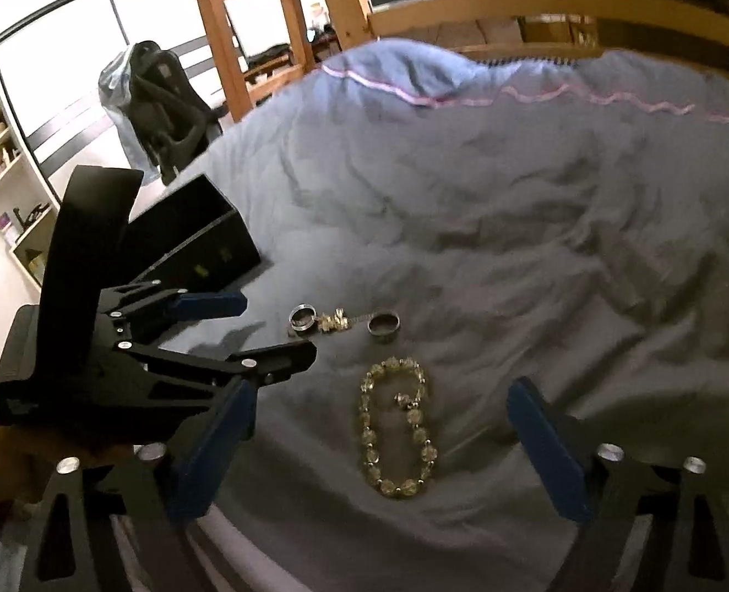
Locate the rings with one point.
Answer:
(302,316)

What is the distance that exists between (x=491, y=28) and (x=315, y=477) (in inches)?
81.54

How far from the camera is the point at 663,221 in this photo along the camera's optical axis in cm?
15.3

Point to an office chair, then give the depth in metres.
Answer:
[163,111], 1.117 metres

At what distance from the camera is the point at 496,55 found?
0.58 meters

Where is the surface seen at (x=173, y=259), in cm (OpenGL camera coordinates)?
(-16.4, 3.0, -25.7)

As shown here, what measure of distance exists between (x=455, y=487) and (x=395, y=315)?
0.11m

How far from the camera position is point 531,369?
0.15m

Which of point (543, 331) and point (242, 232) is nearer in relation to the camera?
point (543, 331)

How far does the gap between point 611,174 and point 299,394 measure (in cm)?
26.9

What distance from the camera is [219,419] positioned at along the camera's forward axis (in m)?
0.09

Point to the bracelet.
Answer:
(396, 432)

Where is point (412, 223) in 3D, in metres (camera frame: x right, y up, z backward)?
(0.037, 0.057, -0.261)

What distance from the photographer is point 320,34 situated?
1389 millimetres

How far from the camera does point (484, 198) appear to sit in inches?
9.52

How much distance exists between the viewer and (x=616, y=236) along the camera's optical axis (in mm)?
168

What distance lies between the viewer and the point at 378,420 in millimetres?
164

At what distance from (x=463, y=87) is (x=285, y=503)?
0.54 m

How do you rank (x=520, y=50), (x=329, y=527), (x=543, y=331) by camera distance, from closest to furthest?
(x=329, y=527)
(x=543, y=331)
(x=520, y=50)

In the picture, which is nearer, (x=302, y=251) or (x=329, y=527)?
(x=329, y=527)
